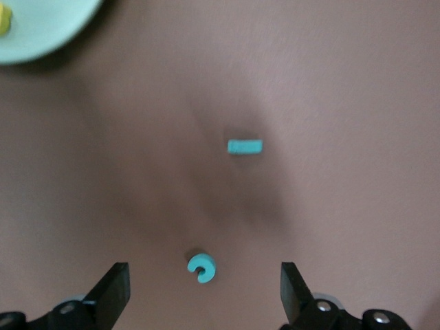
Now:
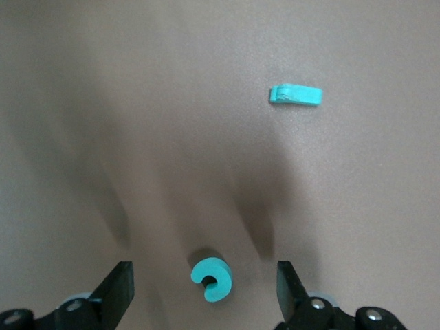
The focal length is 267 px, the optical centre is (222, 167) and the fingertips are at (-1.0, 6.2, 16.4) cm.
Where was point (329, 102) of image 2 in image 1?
[268, 148]
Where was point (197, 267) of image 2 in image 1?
[191, 261]
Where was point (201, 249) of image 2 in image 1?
[192, 249]
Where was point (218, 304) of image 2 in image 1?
[207, 284]
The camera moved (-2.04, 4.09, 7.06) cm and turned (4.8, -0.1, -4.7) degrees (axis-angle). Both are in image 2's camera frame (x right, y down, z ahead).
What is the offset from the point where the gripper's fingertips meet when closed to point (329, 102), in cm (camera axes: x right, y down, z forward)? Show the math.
In image 1: (268, 148)
Lens distortion: small
With the camera's turn undone = (268, 148) rotated by (-4.8, 0.1, 4.7) degrees = (269, 174)
Disparity in y = 174 - 102 = 72 px
Pixels from centre = 174 - 167 = 7 px
Depth = (focal length · move down - pixels from centre · move ahead) / disparity = (267 · 4.09 - 7 · 7.06) / 72 = (1092.03 - 49.42) / 72 = 1042.61 / 72 = 14.5 cm
Right of the camera = (x - centre x) · depth / focal length = (329 - 222) · 14.5 / 267 = 5.8 cm
Down from the camera = (y - centre y) · depth / focal length = (102 - 167) · 14.5 / 267 = -3.5 cm
From the fingertips = (right, down, depth) - fingertips = (5.8, -3.5, 14.5) - (-1.0, 6.2, 16.4) = (6.8, -9.7, -1.9) cm
Between the fingers? no
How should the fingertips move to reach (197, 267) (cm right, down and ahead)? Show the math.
In image 1: (191, 261)
Lens distortion: small
With the camera's turn undone = (191, 261) rotated by (-4.8, 0.1, 4.7) degrees = (182, 284)
Disparity in y = 284 - 267 = 17 px
Pixels from centre = 284 - 167 = 117 px
Depth = (focal length · move down - pixels from centre · move ahead) / disparity = (267 · 4.09 - 117 · 7.06) / 17 = (1092.03 - 826.02) / 17 = 266.01 / 17 = 15.6 cm
Right of the camera = (x - centre x) · depth / focal length = (197 - 222) · 15.6 / 267 = -1.5 cm
Down from the camera = (y - centre y) · depth / focal length = (267 - 167) · 15.6 / 267 = 5.8 cm
From the fingertips = (right, down, depth) - fingertips = (-1.5, 5.8, 15.6) - (-1.0, 6.2, 16.4) = (-0.5, -0.4, -0.8) cm
Between the fingers? yes
